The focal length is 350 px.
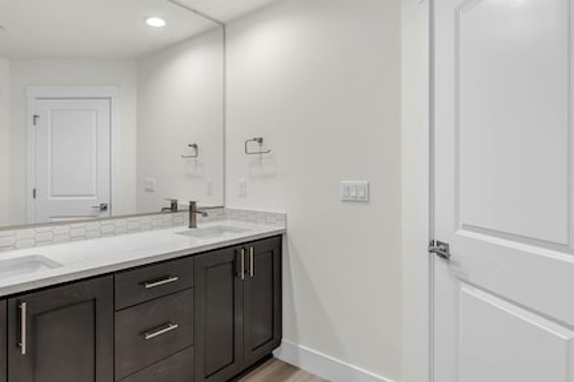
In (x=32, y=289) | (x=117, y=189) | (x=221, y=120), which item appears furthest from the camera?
(x=221, y=120)

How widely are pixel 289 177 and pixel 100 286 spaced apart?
1.39 meters

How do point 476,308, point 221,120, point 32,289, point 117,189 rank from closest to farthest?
point 32,289 < point 476,308 < point 117,189 < point 221,120

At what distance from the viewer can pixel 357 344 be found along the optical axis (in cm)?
216

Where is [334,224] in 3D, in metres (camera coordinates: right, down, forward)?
(0.28, 0.20, 2.21)

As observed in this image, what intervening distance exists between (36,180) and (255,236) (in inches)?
50.5

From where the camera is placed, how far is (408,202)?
75.4 inches

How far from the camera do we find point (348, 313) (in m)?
2.19

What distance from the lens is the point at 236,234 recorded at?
216cm

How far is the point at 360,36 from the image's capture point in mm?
2092

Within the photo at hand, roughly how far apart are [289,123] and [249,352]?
4.91 feet

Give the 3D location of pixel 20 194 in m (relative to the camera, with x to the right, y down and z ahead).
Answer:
(-1.36, 0.02, 1.58)

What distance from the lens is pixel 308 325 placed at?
2.35 metres

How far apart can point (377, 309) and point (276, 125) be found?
1313 millimetres

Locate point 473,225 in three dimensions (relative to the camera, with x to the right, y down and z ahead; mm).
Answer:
(702, 130, 1478)

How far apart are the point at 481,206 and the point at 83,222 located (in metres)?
1.95

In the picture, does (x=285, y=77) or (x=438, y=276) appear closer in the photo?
(x=438, y=276)

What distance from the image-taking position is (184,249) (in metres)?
1.71

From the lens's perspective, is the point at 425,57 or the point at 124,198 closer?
the point at 425,57

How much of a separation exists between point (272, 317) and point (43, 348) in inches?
58.1

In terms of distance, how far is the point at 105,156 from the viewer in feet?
6.43

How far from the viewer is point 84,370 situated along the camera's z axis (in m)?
1.28

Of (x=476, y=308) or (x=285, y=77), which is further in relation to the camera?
(x=285, y=77)
